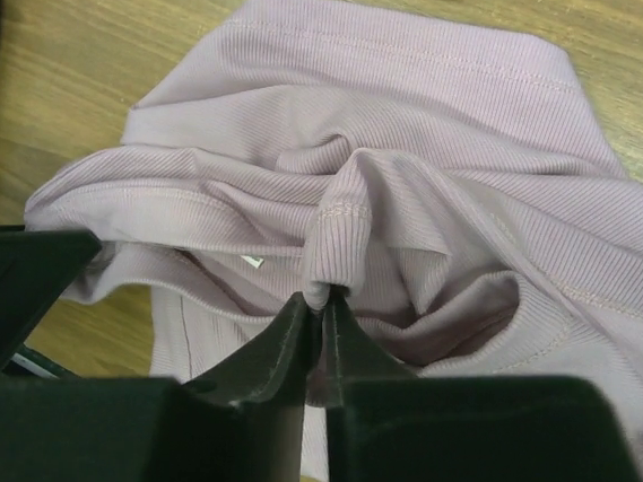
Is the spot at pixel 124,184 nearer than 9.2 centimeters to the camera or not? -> no
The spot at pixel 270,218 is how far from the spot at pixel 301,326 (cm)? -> roughly 8.0 centimeters
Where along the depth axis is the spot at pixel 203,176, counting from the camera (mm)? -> roughly 196 millimeters
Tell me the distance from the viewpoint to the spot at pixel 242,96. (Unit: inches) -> roughly 7.5 inches
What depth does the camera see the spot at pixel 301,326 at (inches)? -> roughly 4.4 inches
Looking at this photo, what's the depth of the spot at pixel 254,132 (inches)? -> roughly 7.5 inches
